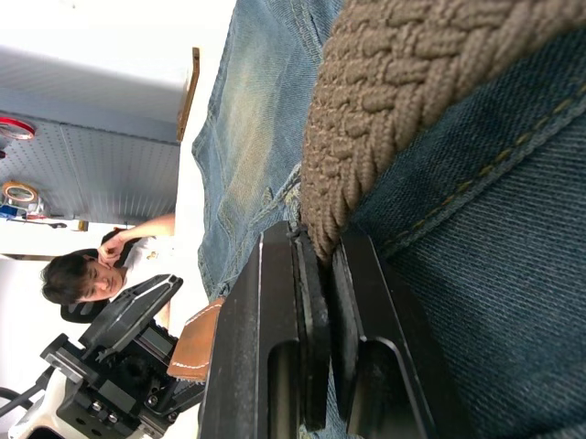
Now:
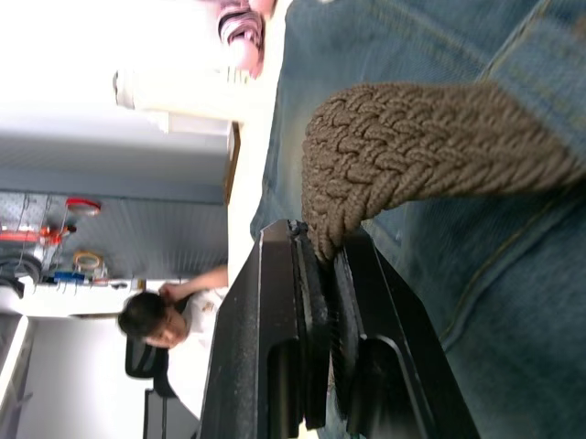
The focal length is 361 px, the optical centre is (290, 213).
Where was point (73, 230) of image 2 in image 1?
[2, 155]
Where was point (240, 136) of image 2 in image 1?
[199, 63]
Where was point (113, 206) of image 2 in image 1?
[50, 132]
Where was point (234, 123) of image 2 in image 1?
[195, 49]
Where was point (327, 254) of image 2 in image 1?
on the gripper
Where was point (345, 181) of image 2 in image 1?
moved
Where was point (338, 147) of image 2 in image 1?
moved
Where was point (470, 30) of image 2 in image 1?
out of view
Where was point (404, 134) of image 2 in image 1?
moved
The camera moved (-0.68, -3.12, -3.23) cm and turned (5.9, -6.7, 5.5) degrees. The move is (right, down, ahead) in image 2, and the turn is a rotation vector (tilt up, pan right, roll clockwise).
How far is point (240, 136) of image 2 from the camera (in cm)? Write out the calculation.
In image 1: (199, 63)
Lens distortion: small
With the camera's turn undone = (199, 63) rotated by (-5.9, 6.7, -5.5) degrees = (234, 115)
Parallax in y = 115 - 136 = -21 px
Pixels from centre = 115 - 213 = -98 px
Depth = (focal length * move down - pixels from centre * move ahead) / parallax = (361 * (-3.12) - (-98) * (-3.23)) / (-21) = (-1126.32 - 316.54) / (-21) = -1442.86 / (-21) = 68.7 cm
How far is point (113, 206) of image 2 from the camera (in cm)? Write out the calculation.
In image 1: (50, 132)
Lens distortion: small
With the camera's turn undone = (50, 132) rotated by (-5.9, 6.7, -5.5) degrees = (105, 194)
Parallax in y = 194 - 206 = -12 px
Pixels from centre = 194 - 213 = -19 px
Depth = (focal length * move down - pixels from centre * move ahead) / parallax = (361 * (-3.12) - (-19) * (-3.23)) / (-12) = (-1126.32 - 61.37) / (-12) = -1187.69 / (-12) = 99.0 cm
